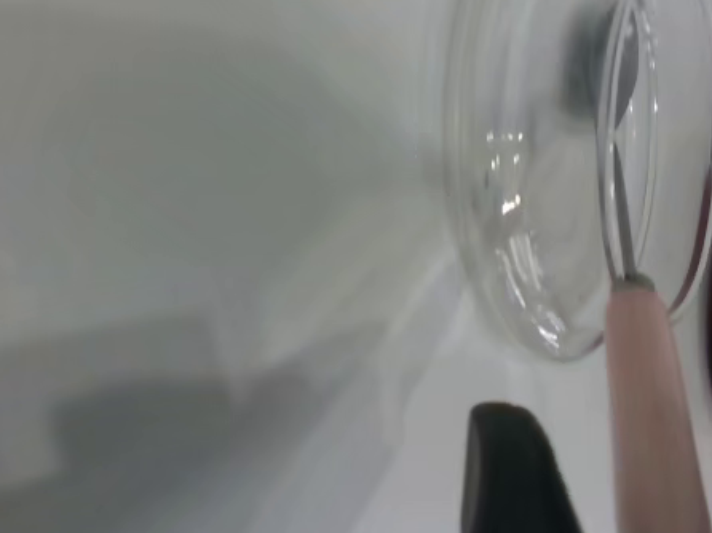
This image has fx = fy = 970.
more distant of the surface at (320, 66) / the surface at (455, 192)	The surface at (455, 192)
depth order the surface at (503, 324) vs the surface at (664, 43) - farther	The surface at (664, 43)
the surface at (107, 118) range from camera	0.109 m
farther from viewpoint the surface at (489, 26) vs the surface at (229, 174)	The surface at (489, 26)
Distance (the surface at (320, 66), the surface at (107, 118))	0.039 m
range the surface at (664, 43) to the surface at (503, 324)	0.111 m
